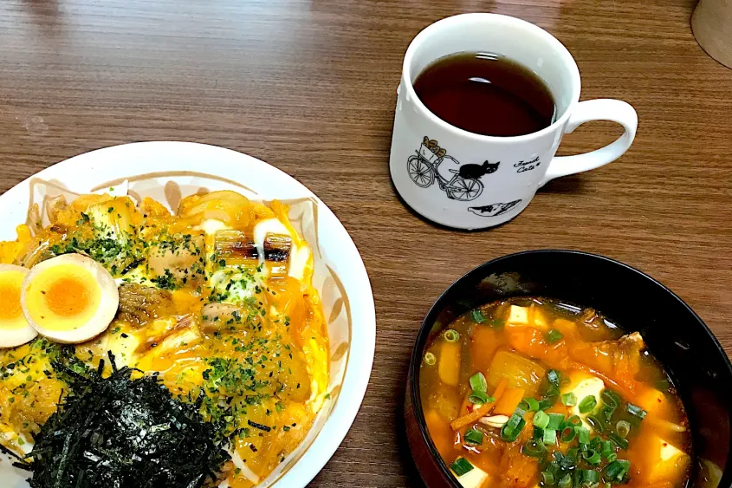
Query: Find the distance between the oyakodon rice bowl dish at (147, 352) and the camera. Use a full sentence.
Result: The oyakodon rice bowl dish at (147, 352) sits 39.5 centimetres from the camera.
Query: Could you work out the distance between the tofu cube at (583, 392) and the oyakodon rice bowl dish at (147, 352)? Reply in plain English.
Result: Straight-line distance, the tofu cube at (583, 392) to the oyakodon rice bowl dish at (147, 352): 19.6 centimetres.
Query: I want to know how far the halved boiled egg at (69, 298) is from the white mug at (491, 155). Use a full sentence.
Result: The distance from the halved boiled egg at (69, 298) to the white mug at (491, 155) is 20.3 centimetres.
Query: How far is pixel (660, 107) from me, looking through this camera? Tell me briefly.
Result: The z-distance from the camera to pixel (660, 107) is 49.2 centimetres.
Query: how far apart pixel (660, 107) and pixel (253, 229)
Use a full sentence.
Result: The segment joining pixel (660, 107) and pixel (253, 229) has a length of 25.6 centimetres.
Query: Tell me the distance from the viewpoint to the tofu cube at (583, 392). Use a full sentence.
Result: Measured from the camera, the tofu cube at (583, 392) is 36.1 centimetres away.
